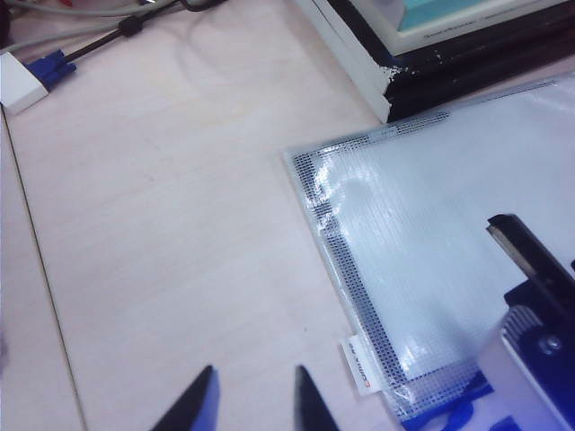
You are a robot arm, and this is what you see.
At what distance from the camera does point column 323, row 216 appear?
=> 0.347 m
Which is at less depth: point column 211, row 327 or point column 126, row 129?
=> point column 211, row 327
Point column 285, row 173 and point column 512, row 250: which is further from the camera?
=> point column 285, row 173
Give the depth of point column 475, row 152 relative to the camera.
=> 0.382 m
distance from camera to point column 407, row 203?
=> 0.355 m
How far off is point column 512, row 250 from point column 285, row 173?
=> 0.200 m
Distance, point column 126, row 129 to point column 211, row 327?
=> 0.204 m
